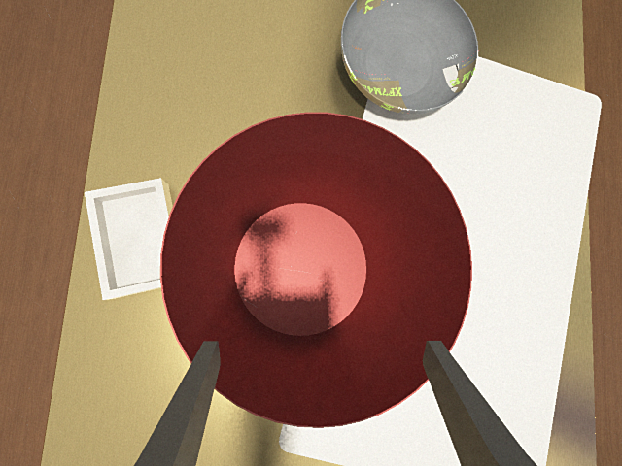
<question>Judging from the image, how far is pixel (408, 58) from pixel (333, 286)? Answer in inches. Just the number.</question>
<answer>12.4</answer>
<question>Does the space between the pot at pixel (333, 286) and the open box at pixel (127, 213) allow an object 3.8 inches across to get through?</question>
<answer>No</answer>
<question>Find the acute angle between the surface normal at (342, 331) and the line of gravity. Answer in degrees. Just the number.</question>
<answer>77</answer>
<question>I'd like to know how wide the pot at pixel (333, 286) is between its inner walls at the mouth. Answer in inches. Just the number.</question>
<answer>8.3</answer>
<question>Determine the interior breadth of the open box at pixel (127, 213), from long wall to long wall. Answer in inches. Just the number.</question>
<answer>2.5</answer>
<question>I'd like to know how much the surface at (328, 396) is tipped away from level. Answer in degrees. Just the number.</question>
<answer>84</answer>
